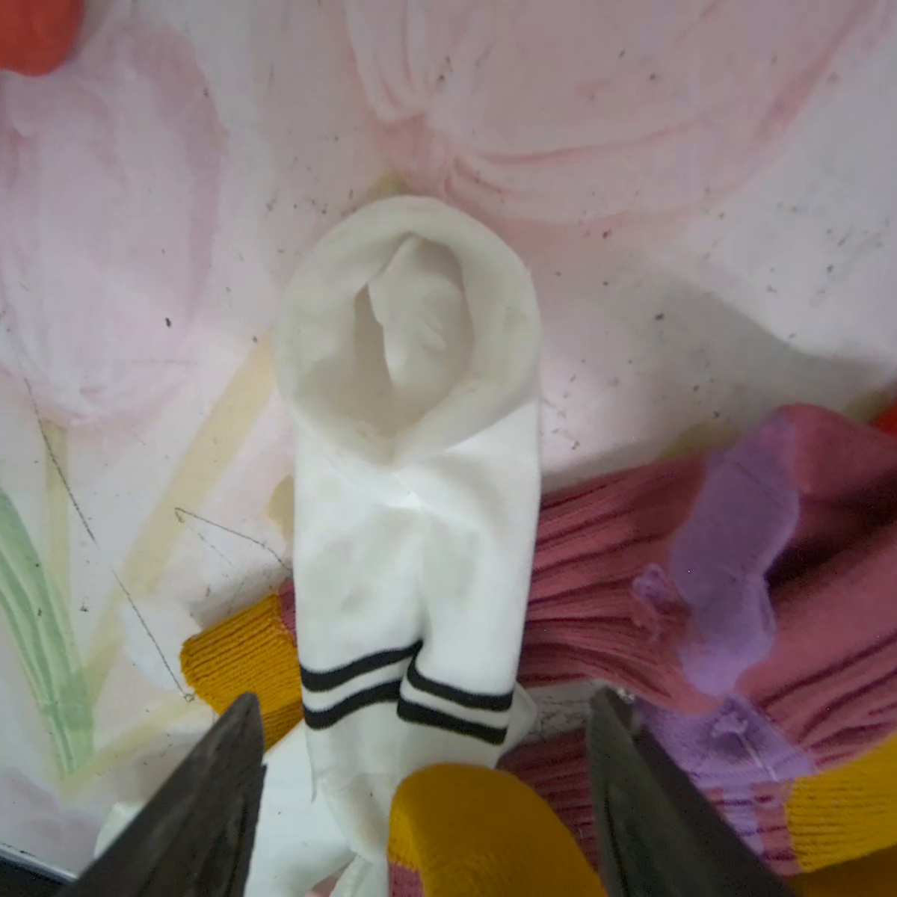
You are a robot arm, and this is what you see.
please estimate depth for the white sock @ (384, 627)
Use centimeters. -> Close to 13.8 cm.
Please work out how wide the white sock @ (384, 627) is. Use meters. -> Somewhere near 0.063 m.
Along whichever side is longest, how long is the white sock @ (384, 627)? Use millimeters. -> My estimate is 142 mm.
